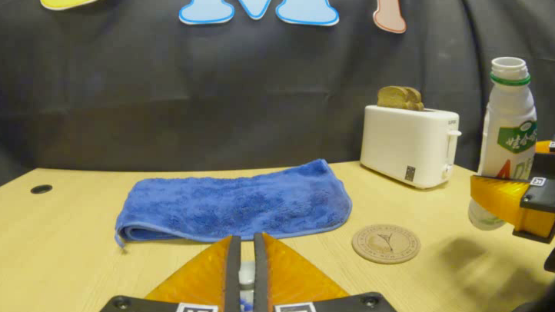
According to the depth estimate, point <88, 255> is 9.0 inches from the camera.
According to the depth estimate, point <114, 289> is 7.3 inches from the camera.
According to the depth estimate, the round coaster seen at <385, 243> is 11.3 inches from the camera.
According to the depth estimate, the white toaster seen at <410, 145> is 18.2 inches from the camera.
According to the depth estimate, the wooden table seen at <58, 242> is 9.1 inches from the camera.
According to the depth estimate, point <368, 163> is 24.3 inches from the camera.
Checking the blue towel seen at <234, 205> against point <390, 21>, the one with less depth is the blue towel seen at <234, 205>.
